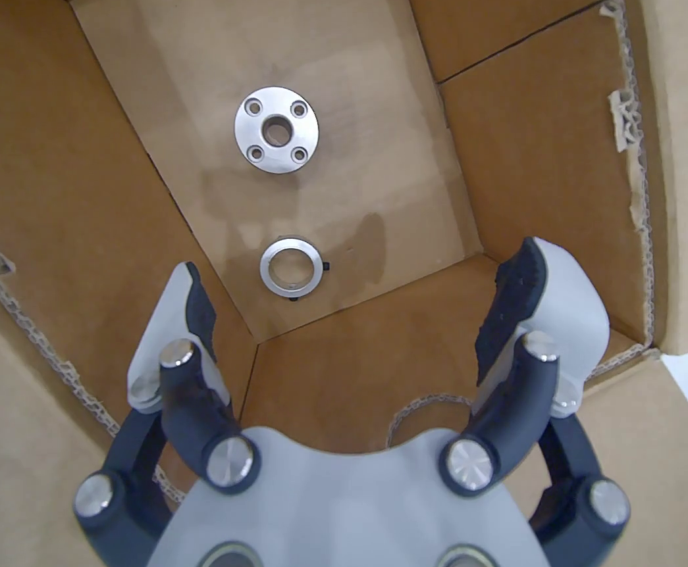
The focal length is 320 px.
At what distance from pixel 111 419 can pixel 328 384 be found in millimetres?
116

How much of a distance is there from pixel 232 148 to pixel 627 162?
23.2 cm

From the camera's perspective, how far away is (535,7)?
0.345 ft

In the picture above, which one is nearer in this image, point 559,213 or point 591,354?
point 591,354

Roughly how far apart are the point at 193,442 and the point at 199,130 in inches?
8.52

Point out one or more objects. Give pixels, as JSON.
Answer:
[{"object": "ring", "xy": [291, 264]}]

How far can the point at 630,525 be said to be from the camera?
0.12 metres

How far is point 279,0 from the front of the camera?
7.37 inches

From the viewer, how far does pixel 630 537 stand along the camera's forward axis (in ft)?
0.39

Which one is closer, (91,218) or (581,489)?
(581,489)

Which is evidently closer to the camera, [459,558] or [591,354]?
[459,558]

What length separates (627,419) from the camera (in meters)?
0.13

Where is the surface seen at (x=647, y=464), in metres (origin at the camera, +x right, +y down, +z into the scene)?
(0.129, 0.078, 0.123)

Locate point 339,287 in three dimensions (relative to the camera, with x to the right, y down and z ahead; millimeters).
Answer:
(-5, 4, 274)

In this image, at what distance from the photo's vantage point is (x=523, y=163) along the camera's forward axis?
166 millimetres

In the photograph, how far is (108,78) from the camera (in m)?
0.20

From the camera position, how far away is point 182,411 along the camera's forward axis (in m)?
0.07

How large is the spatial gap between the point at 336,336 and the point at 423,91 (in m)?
0.20
